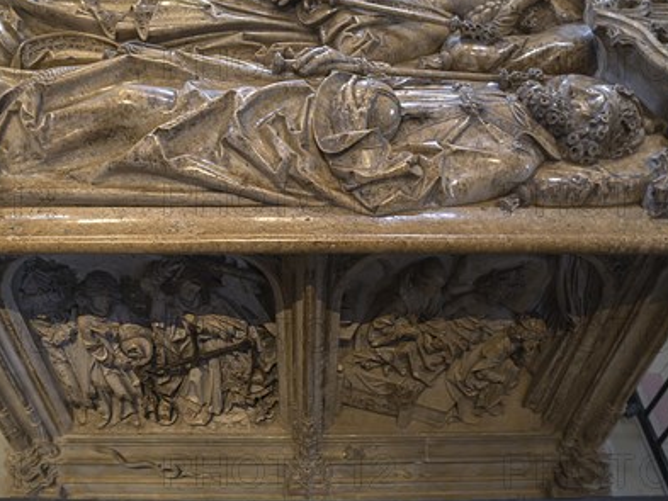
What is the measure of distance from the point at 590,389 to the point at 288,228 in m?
1.28

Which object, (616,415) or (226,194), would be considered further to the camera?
(616,415)

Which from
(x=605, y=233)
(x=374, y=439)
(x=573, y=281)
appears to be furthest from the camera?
(x=374, y=439)

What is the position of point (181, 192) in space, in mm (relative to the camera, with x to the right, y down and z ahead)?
(-401, -152, 1760)

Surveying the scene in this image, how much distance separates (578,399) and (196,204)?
1523mm

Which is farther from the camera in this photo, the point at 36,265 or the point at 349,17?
the point at 349,17

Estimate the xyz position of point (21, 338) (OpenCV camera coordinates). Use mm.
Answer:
(-978, 276, 2097)

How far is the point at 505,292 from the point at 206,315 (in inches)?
37.6

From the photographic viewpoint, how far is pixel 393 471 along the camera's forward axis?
2613mm

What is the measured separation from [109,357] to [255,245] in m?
0.85

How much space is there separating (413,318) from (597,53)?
1.11 meters

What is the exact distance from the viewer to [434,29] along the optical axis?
242cm

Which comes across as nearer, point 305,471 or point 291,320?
point 291,320

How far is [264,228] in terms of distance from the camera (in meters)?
1.70

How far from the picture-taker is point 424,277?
2.05m

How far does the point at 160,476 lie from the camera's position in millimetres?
2599

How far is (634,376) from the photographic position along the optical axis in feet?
7.36

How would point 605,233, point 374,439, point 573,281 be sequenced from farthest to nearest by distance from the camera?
point 374,439 > point 573,281 > point 605,233

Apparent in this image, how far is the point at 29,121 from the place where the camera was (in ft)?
5.90

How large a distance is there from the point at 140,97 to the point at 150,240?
0.46 m

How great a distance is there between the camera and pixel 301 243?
1.68 m

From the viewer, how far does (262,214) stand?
174cm

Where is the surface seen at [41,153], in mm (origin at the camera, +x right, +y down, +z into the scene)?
(-779, -258, 1785)
